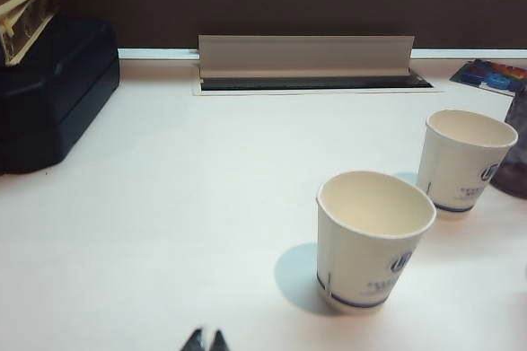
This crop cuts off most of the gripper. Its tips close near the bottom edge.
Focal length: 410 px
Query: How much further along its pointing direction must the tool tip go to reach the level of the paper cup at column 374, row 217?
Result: 19.2 centimeters along the approach axis.
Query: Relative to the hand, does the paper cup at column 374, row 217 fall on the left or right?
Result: Confirmed: right.
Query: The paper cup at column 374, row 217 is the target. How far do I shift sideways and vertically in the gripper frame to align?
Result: Move the gripper 10.3 centimeters right and 9.2 centimeters down.
